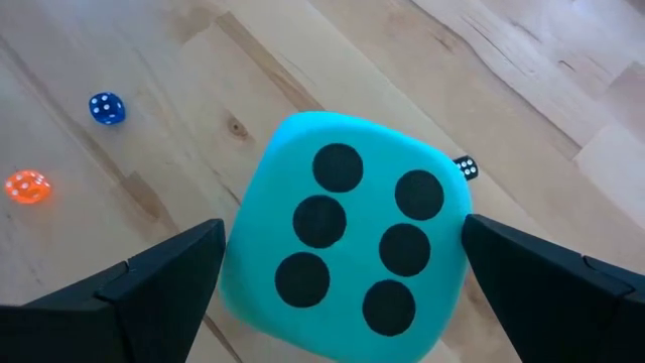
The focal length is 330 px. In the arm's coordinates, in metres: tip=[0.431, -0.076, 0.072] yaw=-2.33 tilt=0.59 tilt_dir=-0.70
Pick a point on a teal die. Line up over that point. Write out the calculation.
Teal die: at (347, 251)
Going straight down, the gripper lands at: (352, 235)
Error right in the image ≈ -0.002 m
Error up in the image ≈ -0.006 m
Image right, in the arm's axes = (cos(yaw), sin(yaw)) = (cos(-2.33), sin(-2.33)) = (-0.688, -0.725)
Image up, in the arm's axes = (-sin(yaw), cos(yaw)) = (0.725, -0.688)
Move = error right · image right + error up · image up = -0.002 · (-0.688, -0.725) + (-0.006) · (0.725, -0.688) = (-0.003, 0.006) m
Goal = tip + move = (0.431, -0.076) + (-0.003, 0.006) = (0.428, -0.070) m
Distance to move = √((-0.003)² + 0.006²) = 0.007 m
Lined up before the move (within 0.02 m)? 0.007 < 0.02, so yes
